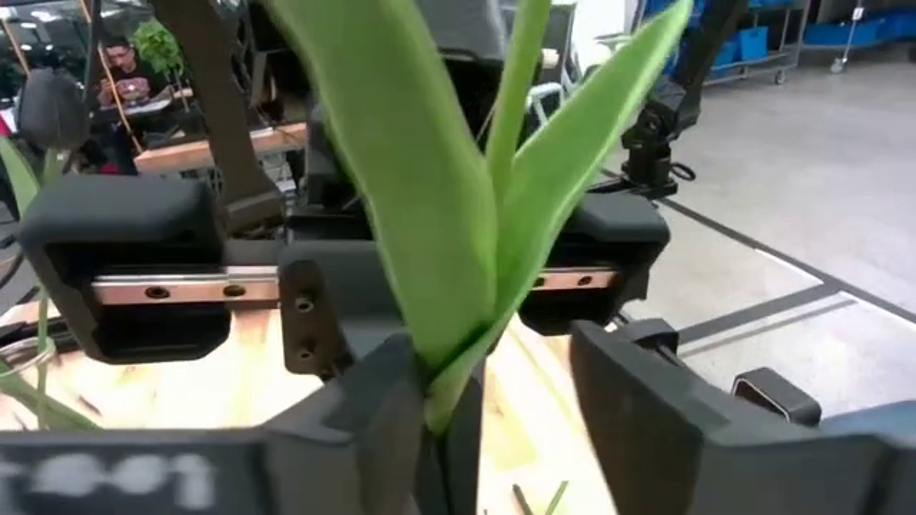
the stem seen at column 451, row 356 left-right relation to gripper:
Left
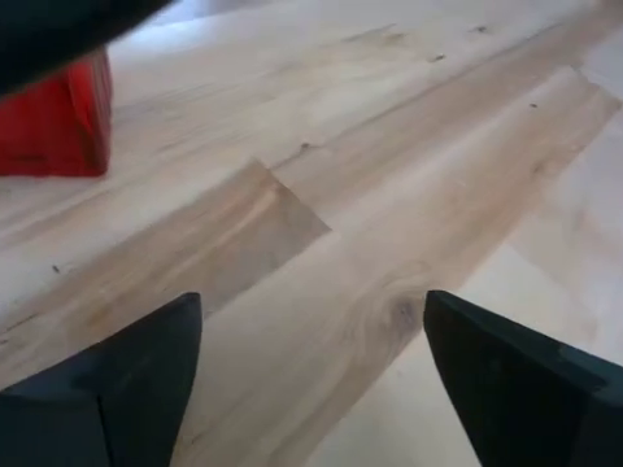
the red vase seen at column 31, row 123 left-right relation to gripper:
Left
